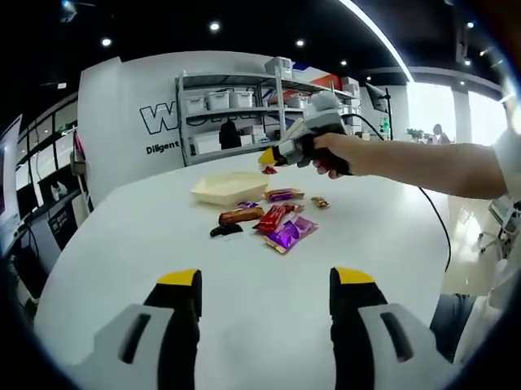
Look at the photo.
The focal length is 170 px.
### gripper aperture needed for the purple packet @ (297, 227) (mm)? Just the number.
35

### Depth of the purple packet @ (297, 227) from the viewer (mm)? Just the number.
251

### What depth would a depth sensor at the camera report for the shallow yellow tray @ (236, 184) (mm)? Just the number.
503

